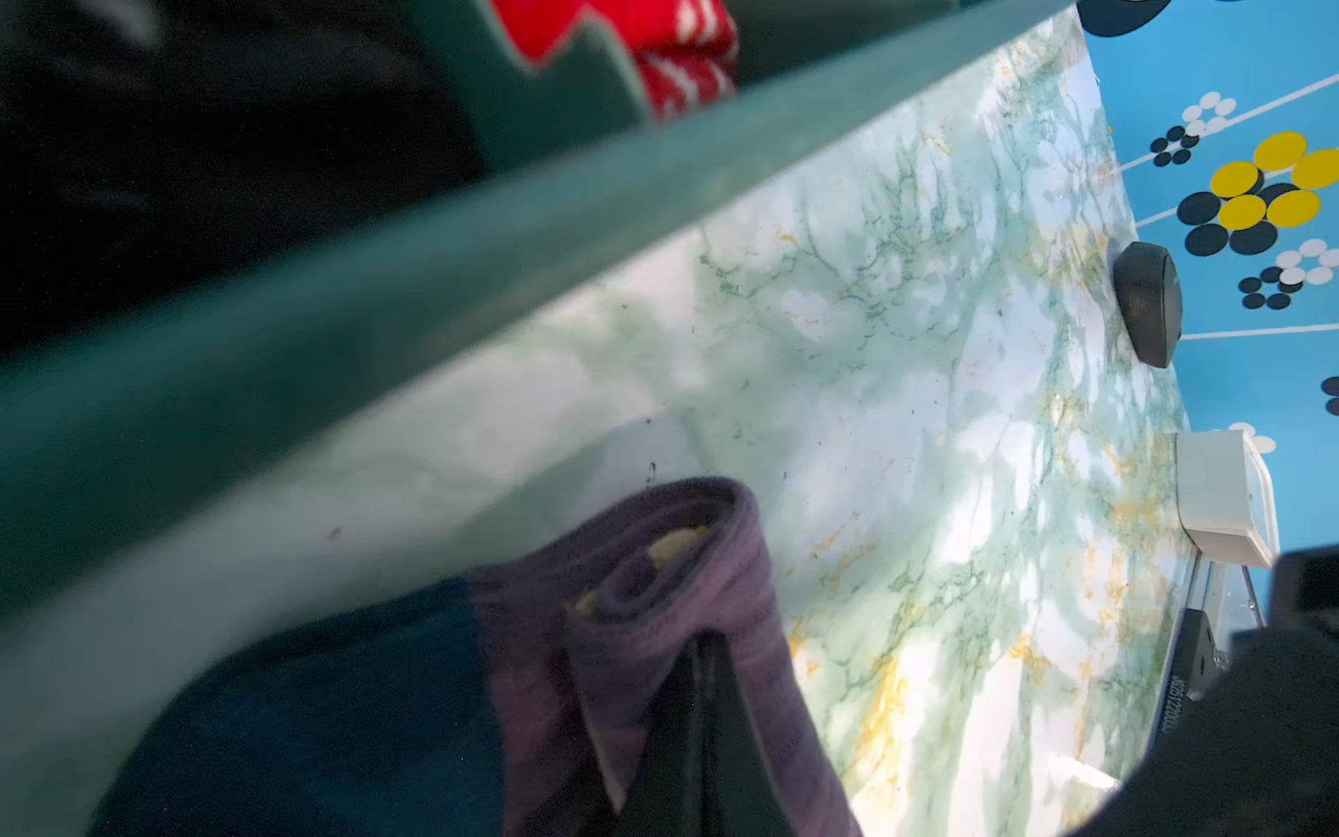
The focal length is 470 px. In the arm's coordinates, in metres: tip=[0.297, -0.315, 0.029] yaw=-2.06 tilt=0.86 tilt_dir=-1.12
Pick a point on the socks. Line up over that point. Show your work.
Socks: at (653, 579)
Where the gripper would land: (646, 634)
Gap right in the image ≈ -0.012 m
Gap up in the image ≈ 0.016 m
Image right, in the arm's axes = (cos(yaw), sin(yaw)) = (cos(-2.06), sin(-2.06)) = (-0.470, -0.883)
Image up, in the arm's axes = (-sin(yaw), cos(yaw)) = (0.883, -0.470)
Move = gap right * image right + gap up * image up = -0.012 * (-0.470, -0.883) + 0.016 * (0.883, -0.470) = (0.020, 0.003) m
Target = tip + move = (0.297, -0.315) + (0.020, 0.003) = (0.317, -0.312) m
Length of the move = sqrt(0.020^2 + 0.003^2) = 0.02022 m
Lined up to begin with (within 0.02 m)? 0.02022 >= 0.02, so no
